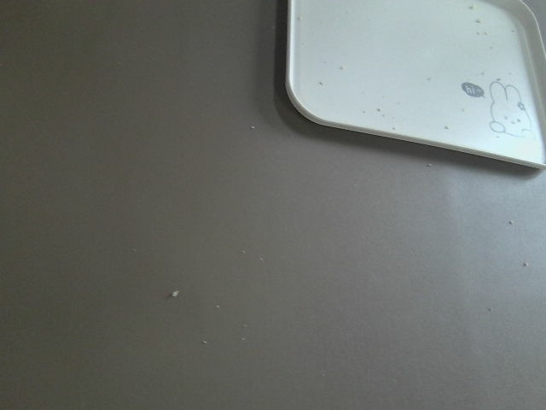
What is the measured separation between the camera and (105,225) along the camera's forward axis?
248mm

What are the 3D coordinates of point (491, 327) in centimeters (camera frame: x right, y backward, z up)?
(17.6, -31.9, -9.7)

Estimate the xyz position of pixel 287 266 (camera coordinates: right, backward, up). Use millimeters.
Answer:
(10, -279, -42)

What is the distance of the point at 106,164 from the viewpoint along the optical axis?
26.0 centimetres

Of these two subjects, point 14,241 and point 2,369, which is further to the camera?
point 14,241

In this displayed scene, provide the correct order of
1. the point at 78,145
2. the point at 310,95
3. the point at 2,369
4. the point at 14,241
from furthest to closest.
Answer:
the point at 310,95
the point at 78,145
the point at 14,241
the point at 2,369

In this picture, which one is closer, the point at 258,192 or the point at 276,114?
the point at 258,192

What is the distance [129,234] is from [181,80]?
0.123 metres

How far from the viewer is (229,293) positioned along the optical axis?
260mm

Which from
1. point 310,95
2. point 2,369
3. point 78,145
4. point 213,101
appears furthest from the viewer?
point 310,95

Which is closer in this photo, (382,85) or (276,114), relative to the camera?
(276,114)

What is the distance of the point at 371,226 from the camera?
1.024ft

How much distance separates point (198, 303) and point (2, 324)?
0.106 m

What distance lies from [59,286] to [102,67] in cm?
15.3

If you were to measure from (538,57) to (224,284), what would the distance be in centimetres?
44.2

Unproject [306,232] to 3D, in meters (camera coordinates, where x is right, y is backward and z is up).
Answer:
(0.025, -0.292, -0.019)

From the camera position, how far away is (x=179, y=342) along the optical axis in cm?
24.1

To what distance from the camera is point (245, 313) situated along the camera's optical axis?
260mm

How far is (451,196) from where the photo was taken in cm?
34.9

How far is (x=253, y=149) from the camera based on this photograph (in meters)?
0.299

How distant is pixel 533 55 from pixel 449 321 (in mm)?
340

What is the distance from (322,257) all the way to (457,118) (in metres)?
0.206

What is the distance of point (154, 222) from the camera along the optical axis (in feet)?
0.849
